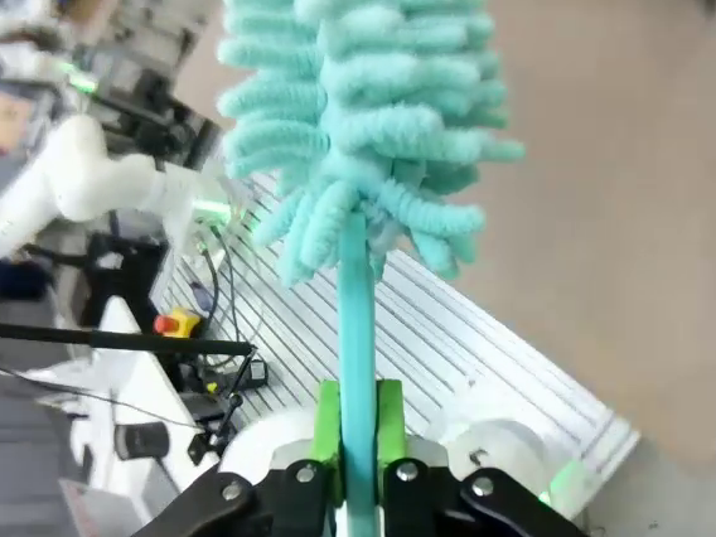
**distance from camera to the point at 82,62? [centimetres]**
194.3 cm, roughly.

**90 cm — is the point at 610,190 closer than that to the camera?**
Yep.

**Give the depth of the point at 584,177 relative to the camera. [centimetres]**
About 42.5 cm.

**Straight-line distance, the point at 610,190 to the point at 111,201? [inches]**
Best guess: 31.5 in.

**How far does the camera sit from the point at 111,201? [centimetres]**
Around 76.4 cm.

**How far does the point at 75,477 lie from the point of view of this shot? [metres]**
I'd estimate 2.793 m.

